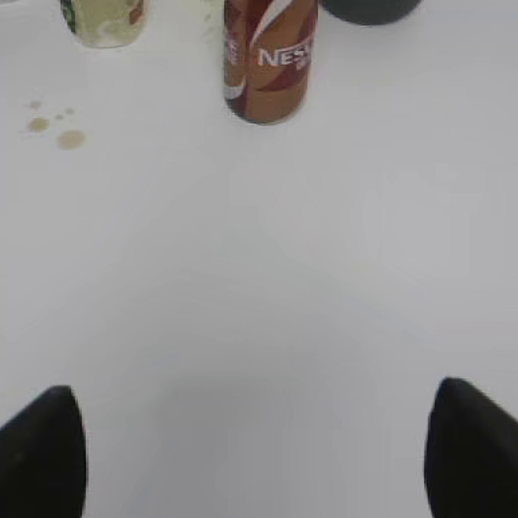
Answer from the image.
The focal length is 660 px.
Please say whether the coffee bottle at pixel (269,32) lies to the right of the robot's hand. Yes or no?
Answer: yes
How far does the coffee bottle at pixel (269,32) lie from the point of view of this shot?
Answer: It's about 0.377 meters away.
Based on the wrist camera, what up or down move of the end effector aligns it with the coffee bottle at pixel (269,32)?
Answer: Approximately 0.055 meters up.
